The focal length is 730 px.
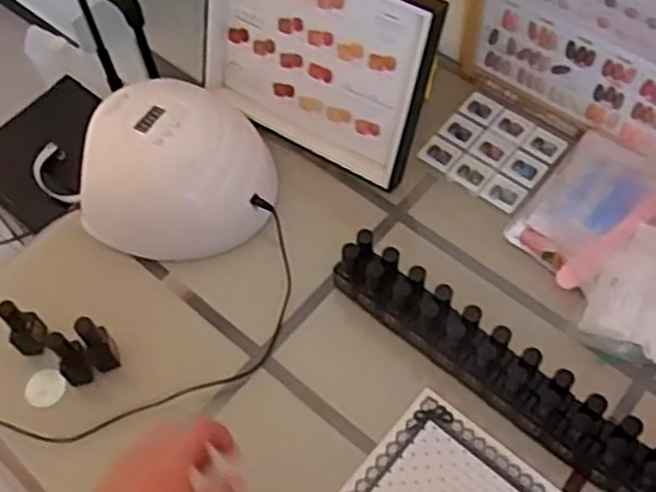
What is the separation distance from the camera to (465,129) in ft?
2.82

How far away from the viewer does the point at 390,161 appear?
795 millimetres

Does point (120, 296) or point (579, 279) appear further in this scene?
point (120, 296)

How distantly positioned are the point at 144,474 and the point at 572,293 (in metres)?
0.46

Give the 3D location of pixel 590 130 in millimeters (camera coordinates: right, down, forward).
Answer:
(301, -132, 836)

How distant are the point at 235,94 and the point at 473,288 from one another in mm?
360

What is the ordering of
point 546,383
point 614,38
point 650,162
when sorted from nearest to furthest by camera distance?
point 546,383 < point 614,38 < point 650,162

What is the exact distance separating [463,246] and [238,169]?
25.7cm

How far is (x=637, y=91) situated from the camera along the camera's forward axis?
30.16 inches

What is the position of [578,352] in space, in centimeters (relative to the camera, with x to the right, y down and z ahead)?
(24.3, 10.3, 71.6)

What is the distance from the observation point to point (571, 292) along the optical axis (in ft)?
2.44

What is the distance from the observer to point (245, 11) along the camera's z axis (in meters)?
0.82

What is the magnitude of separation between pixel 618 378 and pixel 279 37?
0.50 metres

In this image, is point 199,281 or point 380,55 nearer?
point 380,55

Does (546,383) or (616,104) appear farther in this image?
(616,104)

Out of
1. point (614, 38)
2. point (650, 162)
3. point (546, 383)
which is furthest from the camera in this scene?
point (650, 162)

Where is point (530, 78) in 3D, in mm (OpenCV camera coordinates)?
(241, -198, 861)

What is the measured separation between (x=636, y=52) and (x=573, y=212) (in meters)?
0.18

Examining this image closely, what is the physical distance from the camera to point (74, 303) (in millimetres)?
845

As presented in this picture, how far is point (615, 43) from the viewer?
0.74 meters

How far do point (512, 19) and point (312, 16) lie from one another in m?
0.23

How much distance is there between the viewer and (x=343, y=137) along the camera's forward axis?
32.53 inches

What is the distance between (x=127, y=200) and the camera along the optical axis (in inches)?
30.92
